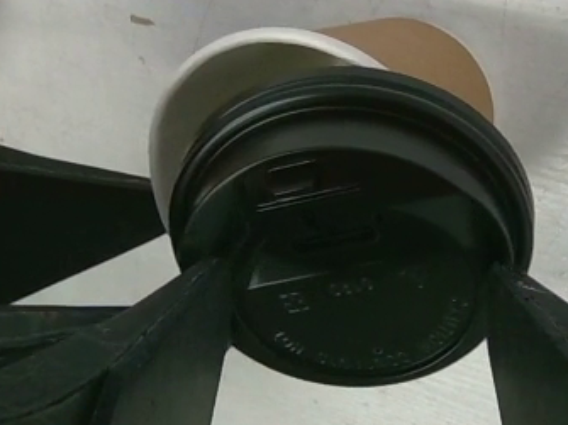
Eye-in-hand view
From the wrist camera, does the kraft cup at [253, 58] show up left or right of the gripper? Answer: My answer: left.
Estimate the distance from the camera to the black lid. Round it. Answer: It's about 14 cm away.
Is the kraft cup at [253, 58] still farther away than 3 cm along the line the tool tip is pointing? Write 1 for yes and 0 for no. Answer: 1
